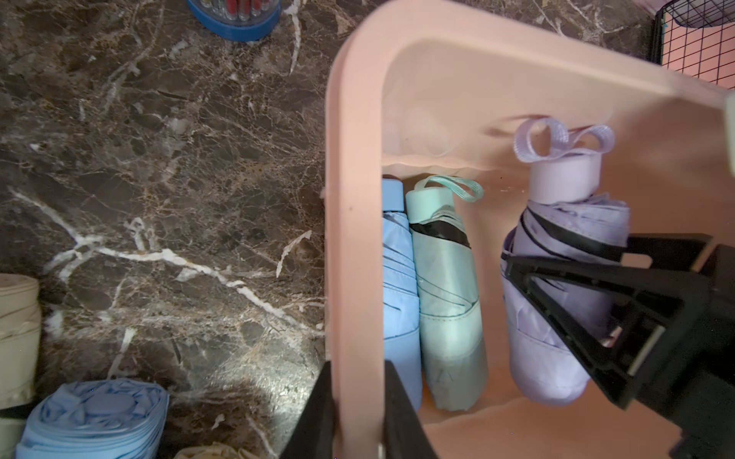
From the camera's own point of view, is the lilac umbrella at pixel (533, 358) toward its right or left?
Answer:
right
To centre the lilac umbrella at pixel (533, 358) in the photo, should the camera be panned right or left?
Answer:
right
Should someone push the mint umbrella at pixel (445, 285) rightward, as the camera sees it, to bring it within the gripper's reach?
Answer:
no
